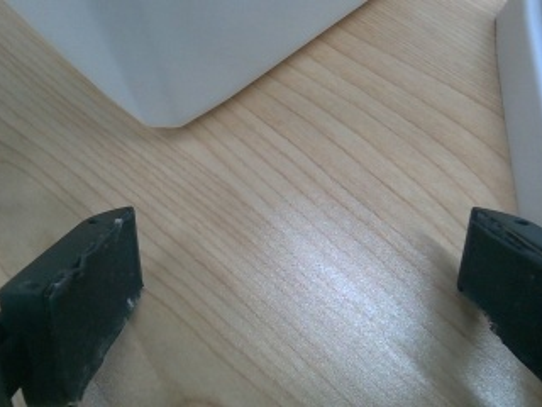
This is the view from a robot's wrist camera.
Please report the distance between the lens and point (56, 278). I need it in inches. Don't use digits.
two inches
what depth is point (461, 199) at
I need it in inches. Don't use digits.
four inches
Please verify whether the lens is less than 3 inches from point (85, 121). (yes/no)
no
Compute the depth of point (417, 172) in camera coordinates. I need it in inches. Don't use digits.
five inches
